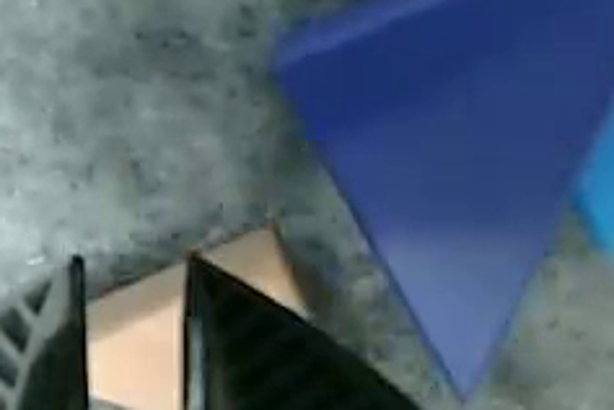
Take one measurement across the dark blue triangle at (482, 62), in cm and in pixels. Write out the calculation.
Physical span ≈ 2.6 cm
Edge pixels: (365, 2), (600, 123)
Span in the image = √((600 − 365)² + (123 − 2)²) = 264 px
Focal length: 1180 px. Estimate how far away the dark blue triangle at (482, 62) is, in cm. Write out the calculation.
Depth = focal length × physical span / span in the image = 1180 × 2.6 / 264 = 11.6 cm
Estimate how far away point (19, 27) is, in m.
0.130
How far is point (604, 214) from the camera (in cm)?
13.2
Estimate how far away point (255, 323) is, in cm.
11.5
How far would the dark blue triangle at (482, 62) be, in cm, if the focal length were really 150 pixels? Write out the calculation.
Depth = focal length × physical span / span in the image = 150 × 2.6 / 264 = 1.5 cm
